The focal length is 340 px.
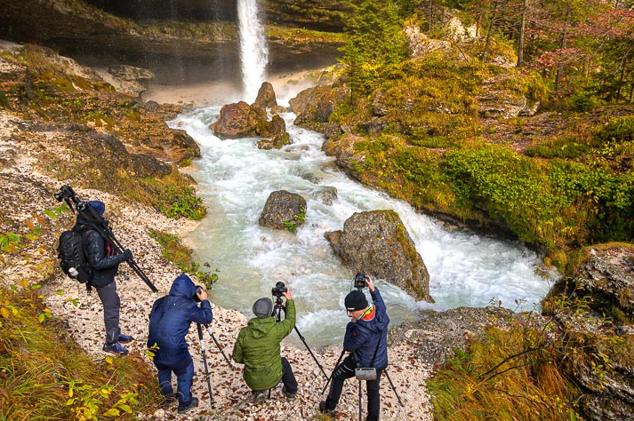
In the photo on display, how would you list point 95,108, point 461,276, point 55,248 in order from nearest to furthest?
point 55,248 → point 461,276 → point 95,108

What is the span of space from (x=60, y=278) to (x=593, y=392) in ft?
29.0

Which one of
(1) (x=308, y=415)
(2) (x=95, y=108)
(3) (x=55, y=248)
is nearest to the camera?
(1) (x=308, y=415)

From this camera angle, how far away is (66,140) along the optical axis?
1120cm

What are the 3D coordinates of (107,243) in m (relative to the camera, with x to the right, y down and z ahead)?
(-3.11, 0.48, 4.99)

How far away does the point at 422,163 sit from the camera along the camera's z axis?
1228 cm

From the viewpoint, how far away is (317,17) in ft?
98.9

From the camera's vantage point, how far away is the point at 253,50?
30.1 metres

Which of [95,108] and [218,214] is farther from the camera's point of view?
[95,108]

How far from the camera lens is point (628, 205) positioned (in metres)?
8.82

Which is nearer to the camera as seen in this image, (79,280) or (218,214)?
(79,280)

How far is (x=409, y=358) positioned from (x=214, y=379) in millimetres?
3267

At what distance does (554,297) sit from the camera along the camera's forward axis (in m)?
5.94

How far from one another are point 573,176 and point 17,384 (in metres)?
12.2

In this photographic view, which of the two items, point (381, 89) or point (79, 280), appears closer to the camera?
point (79, 280)

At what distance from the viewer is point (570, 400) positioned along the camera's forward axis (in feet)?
14.6

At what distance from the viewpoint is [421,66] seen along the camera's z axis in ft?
51.9

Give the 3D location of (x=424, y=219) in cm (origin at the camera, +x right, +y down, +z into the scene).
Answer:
(369, 29, 1189)

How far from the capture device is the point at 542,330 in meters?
5.16

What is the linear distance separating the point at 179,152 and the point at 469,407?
14.4 metres

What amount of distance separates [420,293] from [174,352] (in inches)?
258

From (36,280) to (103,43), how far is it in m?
23.9

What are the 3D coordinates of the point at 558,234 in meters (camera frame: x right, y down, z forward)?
(6.74, 0.66, 9.71)
